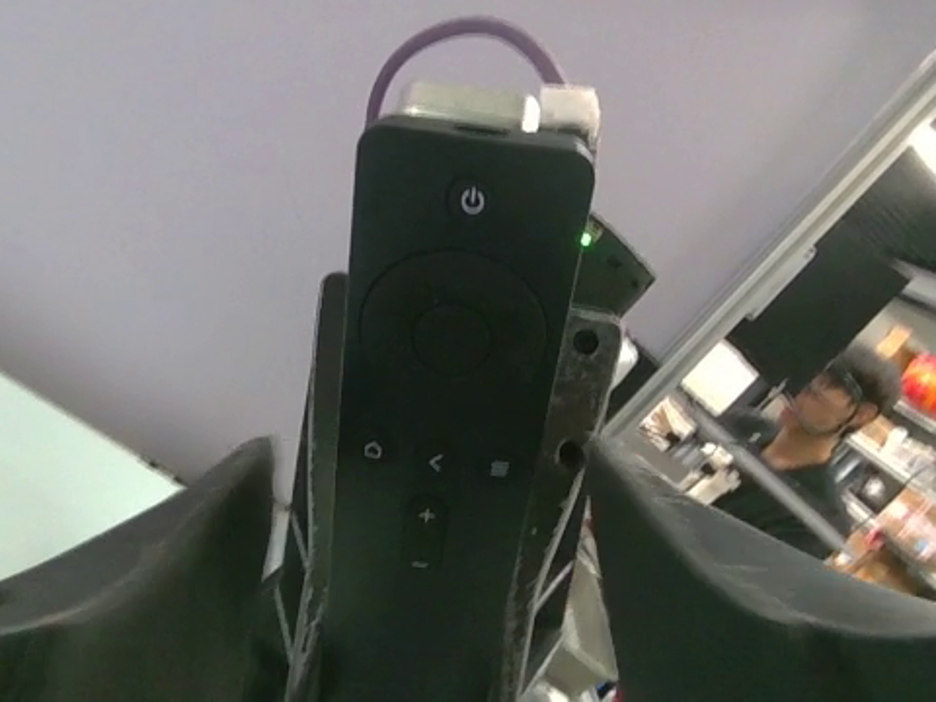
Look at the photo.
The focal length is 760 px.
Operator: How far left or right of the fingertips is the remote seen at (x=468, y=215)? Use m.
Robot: right 0.007
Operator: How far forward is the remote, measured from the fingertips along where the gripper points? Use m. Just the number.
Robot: 0.014
